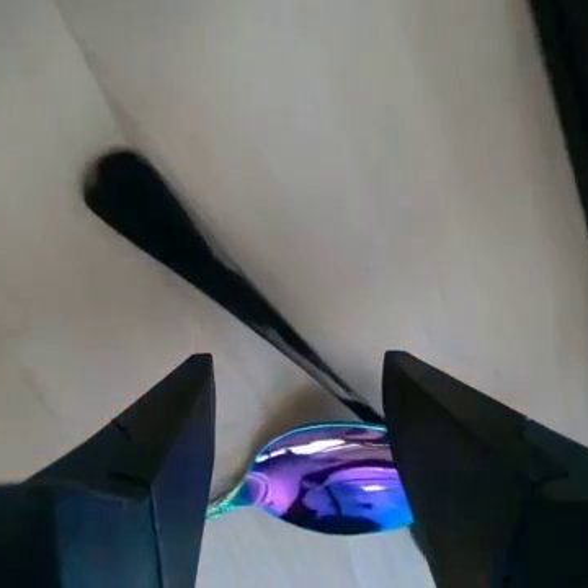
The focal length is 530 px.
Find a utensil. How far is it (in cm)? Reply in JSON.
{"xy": [324, 481], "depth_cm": 14.8}
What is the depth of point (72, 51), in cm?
11.6
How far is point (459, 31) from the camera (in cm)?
13.0
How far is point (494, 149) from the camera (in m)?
0.139
